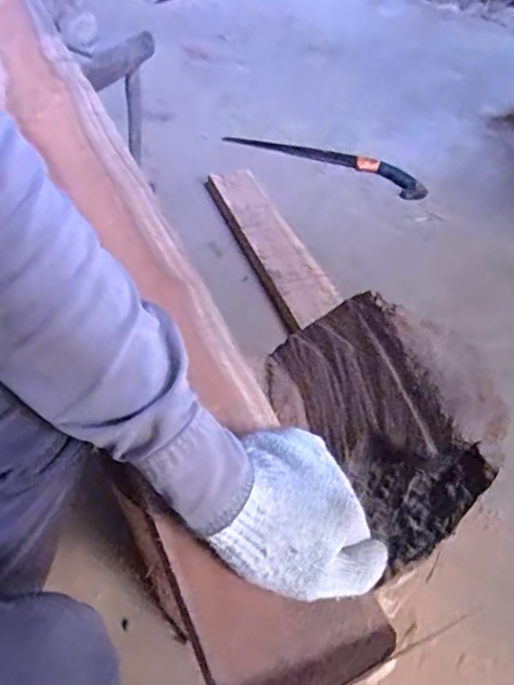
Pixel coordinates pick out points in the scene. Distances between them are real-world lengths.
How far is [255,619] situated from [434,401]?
246 mm

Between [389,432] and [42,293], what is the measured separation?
356mm

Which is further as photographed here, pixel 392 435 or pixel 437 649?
pixel 437 649

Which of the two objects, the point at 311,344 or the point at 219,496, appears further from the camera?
the point at 311,344

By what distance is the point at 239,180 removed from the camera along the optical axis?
132.7cm

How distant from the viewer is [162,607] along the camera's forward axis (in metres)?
0.727

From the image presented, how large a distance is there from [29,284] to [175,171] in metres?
1.153

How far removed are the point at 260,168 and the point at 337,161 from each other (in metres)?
0.193

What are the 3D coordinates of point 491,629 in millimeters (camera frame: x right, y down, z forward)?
(321, 394, 781)

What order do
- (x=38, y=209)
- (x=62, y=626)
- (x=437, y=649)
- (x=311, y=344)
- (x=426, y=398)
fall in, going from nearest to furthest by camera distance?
(x=38, y=209) → (x=62, y=626) → (x=426, y=398) → (x=311, y=344) → (x=437, y=649)

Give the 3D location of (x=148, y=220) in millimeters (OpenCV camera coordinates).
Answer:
(-117, -130, 600)

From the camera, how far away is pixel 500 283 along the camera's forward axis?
1.274m

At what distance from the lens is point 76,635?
33.5 centimetres

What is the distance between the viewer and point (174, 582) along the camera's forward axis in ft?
1.213

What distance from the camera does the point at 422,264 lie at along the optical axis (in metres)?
1.316

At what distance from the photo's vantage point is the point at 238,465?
1.159 ft

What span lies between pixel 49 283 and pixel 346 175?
1231 millimetres

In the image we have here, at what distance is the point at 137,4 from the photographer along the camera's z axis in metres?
2.029

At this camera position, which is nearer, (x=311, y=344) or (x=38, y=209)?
(x=38, y=209)

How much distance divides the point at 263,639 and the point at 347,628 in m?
0.057

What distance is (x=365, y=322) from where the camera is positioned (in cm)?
58.8

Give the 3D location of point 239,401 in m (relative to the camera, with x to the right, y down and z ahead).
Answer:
(-0.015, 0.050, 0.473)

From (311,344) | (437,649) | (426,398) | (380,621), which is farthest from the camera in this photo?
(437,649)
